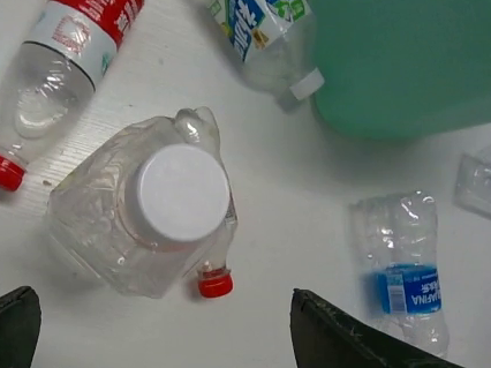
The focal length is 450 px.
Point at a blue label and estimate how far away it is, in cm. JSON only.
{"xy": [409, 290], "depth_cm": 44.1}
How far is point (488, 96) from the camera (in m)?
0.343
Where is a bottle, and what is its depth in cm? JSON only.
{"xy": [55, 73], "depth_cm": 33.2}
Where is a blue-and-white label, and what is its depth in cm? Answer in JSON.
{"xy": [258, 4], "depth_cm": 37.5}
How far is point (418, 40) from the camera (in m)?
0.341
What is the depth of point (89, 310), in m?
0.390
